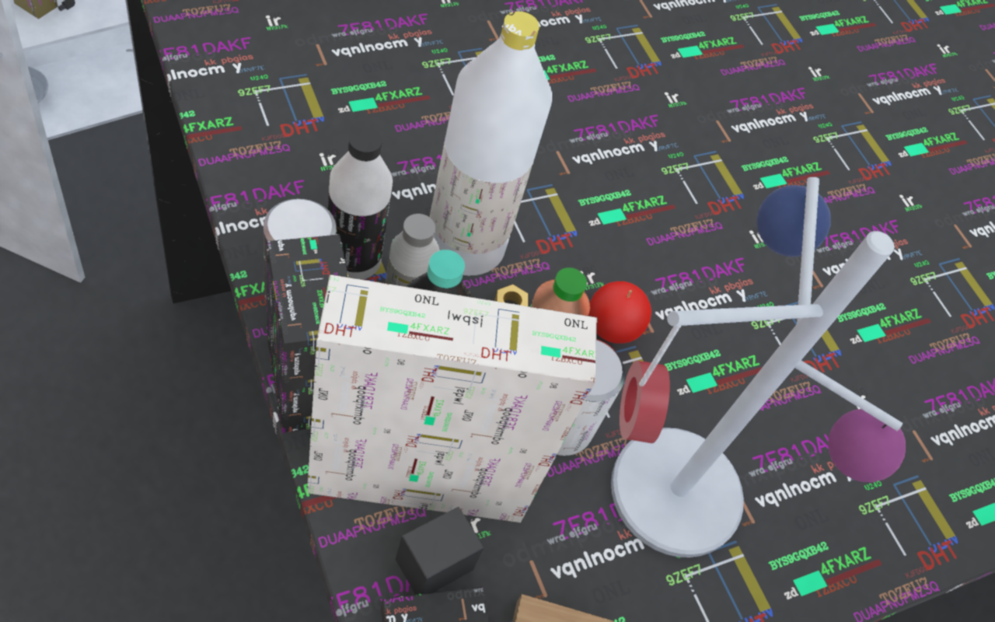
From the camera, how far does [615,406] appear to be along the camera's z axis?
1046 mm

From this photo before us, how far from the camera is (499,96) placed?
2.939 ft

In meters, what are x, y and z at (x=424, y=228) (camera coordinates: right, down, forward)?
(-0.069, -0.078, 0.970)

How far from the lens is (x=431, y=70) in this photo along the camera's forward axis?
1.256m

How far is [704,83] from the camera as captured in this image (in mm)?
1331

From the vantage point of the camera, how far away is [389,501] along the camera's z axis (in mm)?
940

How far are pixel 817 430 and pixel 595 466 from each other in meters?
0.249

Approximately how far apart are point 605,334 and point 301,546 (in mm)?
894

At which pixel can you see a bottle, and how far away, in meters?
(490,146), 0.932 meters

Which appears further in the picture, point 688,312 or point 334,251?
point 334,251

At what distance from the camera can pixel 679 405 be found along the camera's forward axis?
1060mm

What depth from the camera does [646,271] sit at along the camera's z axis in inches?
45.15

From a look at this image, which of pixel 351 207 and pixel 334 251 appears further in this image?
pixel 351 207

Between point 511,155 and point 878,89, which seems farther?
point 878,89

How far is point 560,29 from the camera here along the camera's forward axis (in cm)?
133.8

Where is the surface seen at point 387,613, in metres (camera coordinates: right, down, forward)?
(-0.092, 0.254, 0.865)

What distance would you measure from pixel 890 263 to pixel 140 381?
1.285 m

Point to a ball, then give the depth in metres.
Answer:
(790, 220), 0.793 metres

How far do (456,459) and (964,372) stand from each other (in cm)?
63.1
